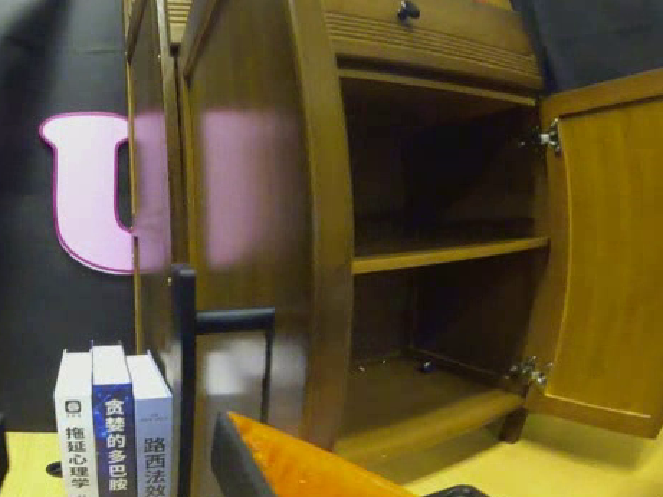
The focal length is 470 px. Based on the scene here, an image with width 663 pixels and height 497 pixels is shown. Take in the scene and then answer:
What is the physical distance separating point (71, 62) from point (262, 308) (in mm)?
582

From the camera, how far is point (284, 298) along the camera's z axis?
15.5 cm

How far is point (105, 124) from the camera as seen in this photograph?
54.3 cm

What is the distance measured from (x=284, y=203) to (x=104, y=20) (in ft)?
2.024

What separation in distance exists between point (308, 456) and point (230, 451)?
0.98 inches

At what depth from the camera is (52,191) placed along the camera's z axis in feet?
1.665

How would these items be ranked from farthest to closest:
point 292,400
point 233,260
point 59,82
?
point 59,82 > point 233,260 > point 292,400

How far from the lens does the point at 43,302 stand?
1.684 ft

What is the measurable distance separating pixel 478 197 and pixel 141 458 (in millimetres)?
453

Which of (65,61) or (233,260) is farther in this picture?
(65,61)

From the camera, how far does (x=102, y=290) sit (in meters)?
0.555

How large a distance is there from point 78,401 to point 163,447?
82mm

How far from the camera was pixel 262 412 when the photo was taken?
168 millimetres

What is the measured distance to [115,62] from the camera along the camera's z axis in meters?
0.563

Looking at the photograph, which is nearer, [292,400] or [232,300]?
[292,400]

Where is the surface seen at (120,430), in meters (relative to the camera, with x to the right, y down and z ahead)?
(-0.144, 0.161, 0.299)

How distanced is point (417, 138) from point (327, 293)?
1.640 ft

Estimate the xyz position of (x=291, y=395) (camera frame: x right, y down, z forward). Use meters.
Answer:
(-0.010, 0.054, 0.145)

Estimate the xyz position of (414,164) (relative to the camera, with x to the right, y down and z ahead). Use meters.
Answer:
(0.117, -0.118, 0.601)

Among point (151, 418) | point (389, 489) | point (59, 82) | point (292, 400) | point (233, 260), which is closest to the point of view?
point (389, 489)

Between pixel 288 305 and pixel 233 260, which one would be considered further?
pixel 233 260

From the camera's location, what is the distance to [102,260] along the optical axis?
0.554 metres

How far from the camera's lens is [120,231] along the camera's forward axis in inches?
22.21
